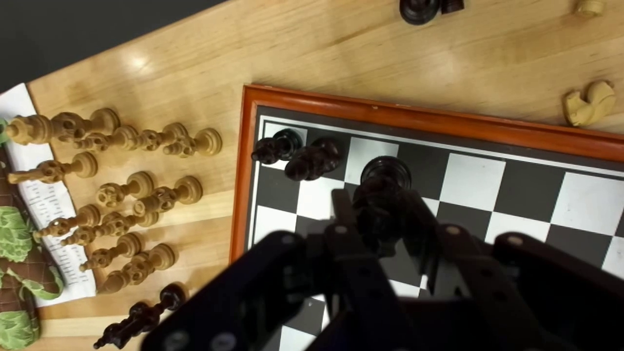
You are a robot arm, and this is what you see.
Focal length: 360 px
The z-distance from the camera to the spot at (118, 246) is 0.407 m.
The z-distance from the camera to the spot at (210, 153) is 0.360 m.
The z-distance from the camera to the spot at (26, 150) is 0.448 m.
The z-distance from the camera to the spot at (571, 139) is 0.261 m.
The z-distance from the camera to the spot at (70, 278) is 0.468 m.
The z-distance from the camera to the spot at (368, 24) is 0.302 m.
